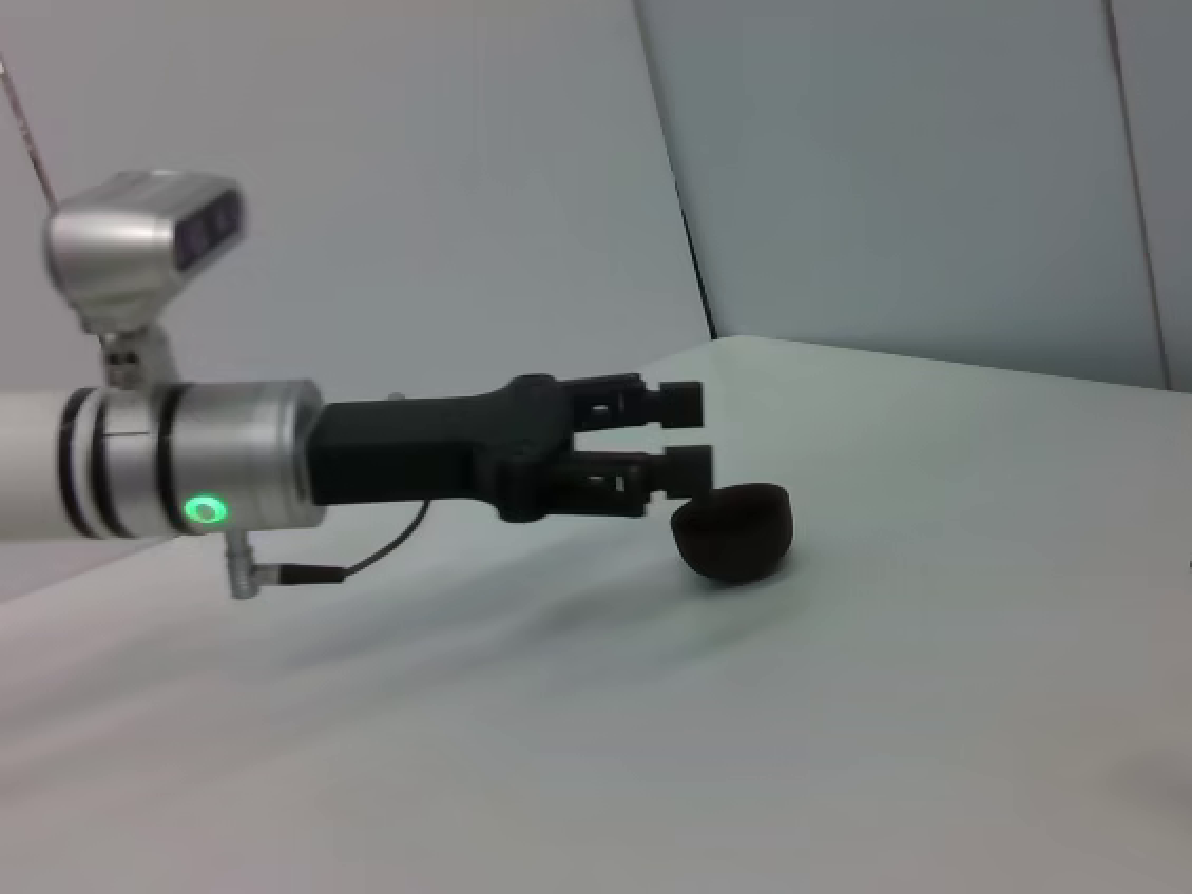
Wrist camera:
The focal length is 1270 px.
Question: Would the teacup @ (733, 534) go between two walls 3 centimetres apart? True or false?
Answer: False.

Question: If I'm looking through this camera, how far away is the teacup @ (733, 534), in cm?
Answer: It's roughly 51.0 centimetres from the lens.

